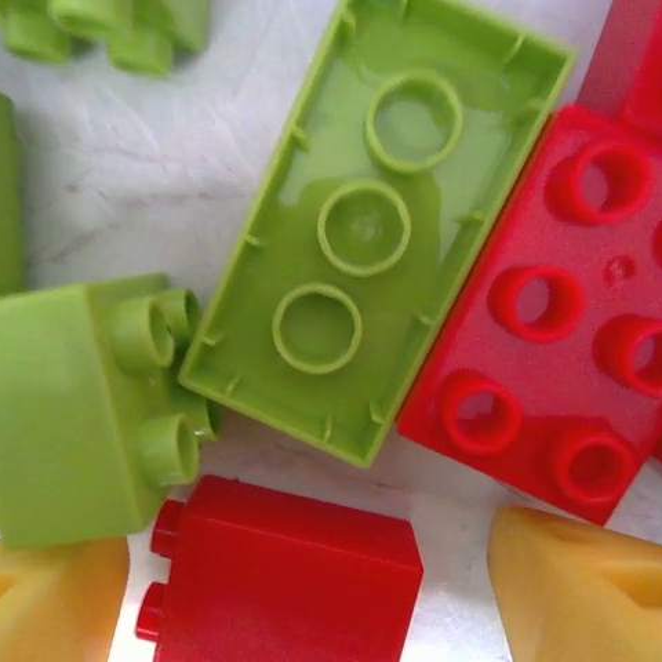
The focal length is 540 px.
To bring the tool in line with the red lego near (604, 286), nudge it right.
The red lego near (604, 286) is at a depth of 71 millimeters.
